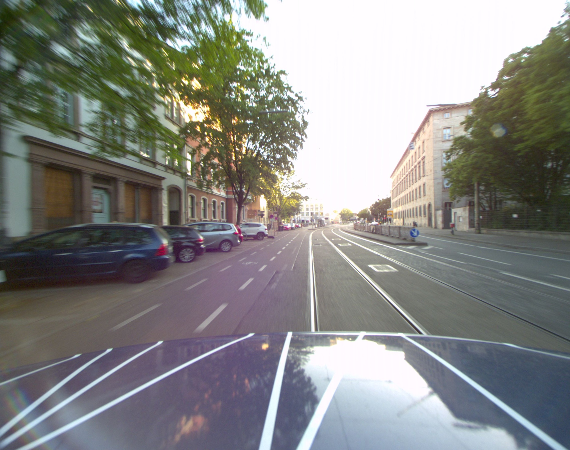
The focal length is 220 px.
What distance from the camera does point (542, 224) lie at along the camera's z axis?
1569cm

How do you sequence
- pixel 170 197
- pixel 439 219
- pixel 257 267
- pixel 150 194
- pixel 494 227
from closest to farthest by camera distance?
pixel 257 267
pixel 150 194
pixel 170 197
pixel 494 227
pixel 439 219

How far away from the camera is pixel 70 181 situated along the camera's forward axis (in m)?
10.1

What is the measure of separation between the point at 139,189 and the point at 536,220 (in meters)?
28.7

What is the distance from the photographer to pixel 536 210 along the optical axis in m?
16.0

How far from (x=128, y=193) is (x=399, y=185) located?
7649 centimetres

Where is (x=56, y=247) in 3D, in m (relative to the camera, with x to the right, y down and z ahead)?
(-5.32, 0.53, 5.18)

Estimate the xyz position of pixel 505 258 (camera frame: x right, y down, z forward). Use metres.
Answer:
(9.85, 1.50, 9.37)

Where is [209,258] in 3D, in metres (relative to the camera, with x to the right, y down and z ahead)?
(-3.63, 1.62, 10.56)

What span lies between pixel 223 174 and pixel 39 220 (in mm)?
11914

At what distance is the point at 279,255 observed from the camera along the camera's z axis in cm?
1119

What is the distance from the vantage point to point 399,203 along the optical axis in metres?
71.0

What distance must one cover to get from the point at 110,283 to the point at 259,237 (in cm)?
1385

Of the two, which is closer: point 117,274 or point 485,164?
point 117,274

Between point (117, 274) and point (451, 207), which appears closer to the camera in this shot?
point (117, 274)

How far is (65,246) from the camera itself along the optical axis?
526cm

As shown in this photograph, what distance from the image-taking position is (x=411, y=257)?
31.3ft

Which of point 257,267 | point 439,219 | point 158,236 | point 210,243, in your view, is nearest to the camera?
point 158,236

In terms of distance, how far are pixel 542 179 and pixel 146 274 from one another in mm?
27271

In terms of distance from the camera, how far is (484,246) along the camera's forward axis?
1427 cm

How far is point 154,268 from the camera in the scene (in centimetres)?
587

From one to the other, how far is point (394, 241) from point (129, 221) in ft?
56.9

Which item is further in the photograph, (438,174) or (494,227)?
(438,174)
